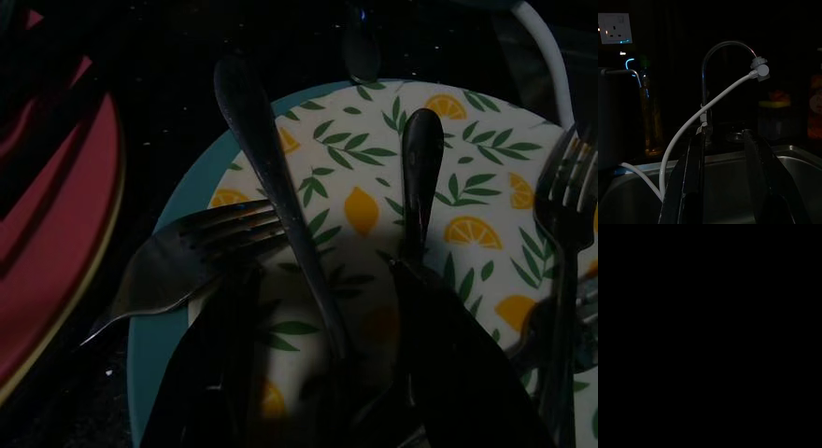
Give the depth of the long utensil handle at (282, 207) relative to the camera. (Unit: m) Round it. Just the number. 0.13
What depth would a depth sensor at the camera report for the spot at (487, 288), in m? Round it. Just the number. 0.13
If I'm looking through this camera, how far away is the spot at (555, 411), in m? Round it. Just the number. 0.10
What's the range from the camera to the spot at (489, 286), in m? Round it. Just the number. 0.13
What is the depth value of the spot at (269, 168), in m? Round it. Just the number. 0.13
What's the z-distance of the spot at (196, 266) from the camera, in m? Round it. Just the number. 0.11
